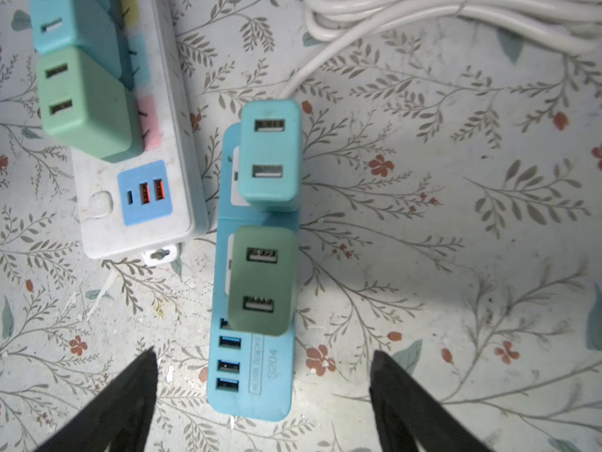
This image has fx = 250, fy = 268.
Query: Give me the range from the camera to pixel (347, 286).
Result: 0.175 m
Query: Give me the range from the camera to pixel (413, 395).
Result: 0.079 m
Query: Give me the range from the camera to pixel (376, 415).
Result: 0.099 m
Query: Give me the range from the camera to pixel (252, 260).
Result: 0.102 m
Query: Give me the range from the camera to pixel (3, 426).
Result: 0.167 m
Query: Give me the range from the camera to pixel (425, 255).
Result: 0.176 m
